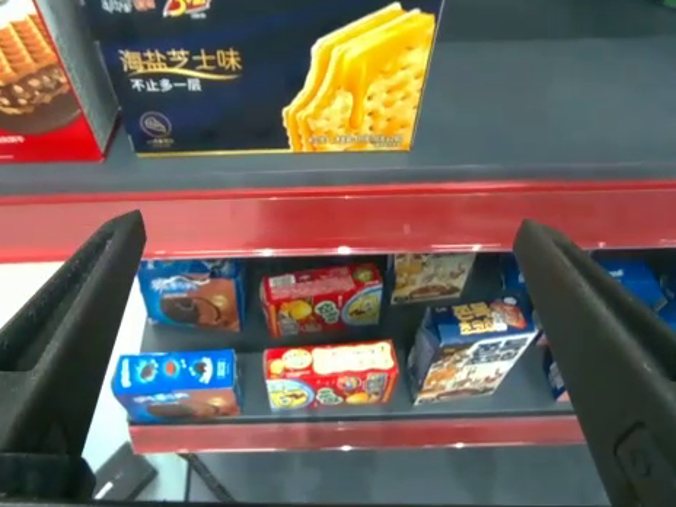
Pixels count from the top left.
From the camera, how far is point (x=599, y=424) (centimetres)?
9.6

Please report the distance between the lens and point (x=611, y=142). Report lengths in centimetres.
30.4

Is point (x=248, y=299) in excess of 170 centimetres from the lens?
no

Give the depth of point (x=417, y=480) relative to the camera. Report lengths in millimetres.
908

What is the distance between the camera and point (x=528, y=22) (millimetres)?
386

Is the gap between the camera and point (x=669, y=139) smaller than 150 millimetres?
no

